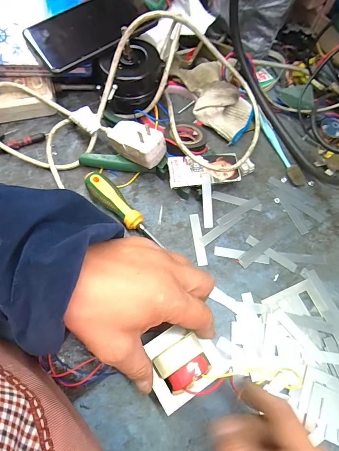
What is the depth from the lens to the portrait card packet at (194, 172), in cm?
35.9
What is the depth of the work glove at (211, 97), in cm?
41.4
